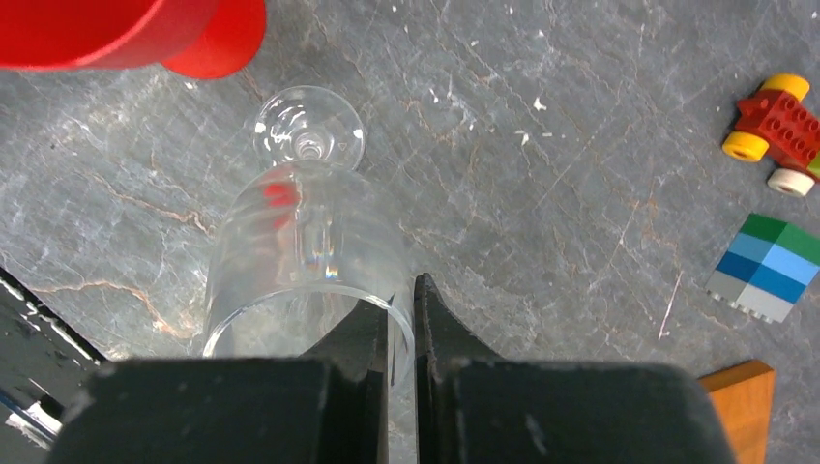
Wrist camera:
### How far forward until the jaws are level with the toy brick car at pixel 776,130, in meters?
Roughly 0.17 meters.

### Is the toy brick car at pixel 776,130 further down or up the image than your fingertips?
The toy brick car at pixel 776,130 is further up in the image.

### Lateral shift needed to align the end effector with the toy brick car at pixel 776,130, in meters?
0.27 meters to the right, approximately.

